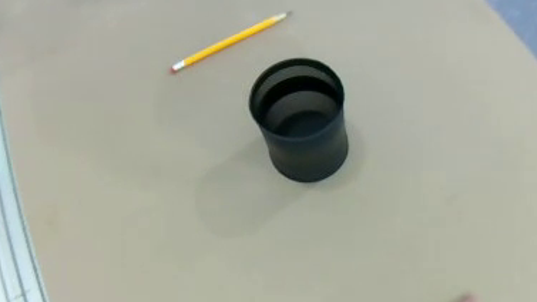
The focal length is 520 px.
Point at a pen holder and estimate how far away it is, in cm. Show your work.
Position in the image: (296, 96)
Opposite edges: (294, 59), (301, 181)
Span in the image = √((301 - 294)² + (181 - 59)²) = 122 px
Physical span ≈ 11.9 cm
Depth = focal length × physical span / span in the image = 520 × 11.9 / 122 = 50.7 cm
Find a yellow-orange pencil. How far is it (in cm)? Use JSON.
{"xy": [259, 27], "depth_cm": 59.4}
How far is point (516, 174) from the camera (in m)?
0.49
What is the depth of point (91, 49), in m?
0.63
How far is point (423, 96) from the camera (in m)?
0.54
